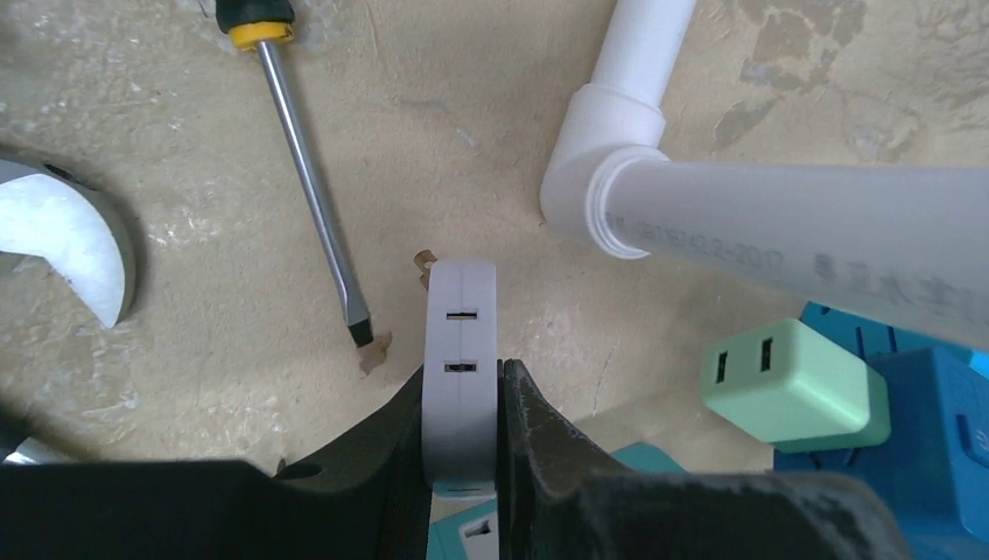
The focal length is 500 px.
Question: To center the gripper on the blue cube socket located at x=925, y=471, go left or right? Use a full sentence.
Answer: To reach the blue cube socket located at x=925, y=471, the hand has to go right.

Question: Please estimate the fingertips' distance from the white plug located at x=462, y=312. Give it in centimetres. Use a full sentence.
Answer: The distance from the fingertips to the white plug located at x=462, y=312 is 3.7 cm.

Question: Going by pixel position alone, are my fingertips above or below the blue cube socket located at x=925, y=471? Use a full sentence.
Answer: In the image, the fingertips are above the blue cube socket located at x=925, y=471.

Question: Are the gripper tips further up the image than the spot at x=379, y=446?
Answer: Yes.

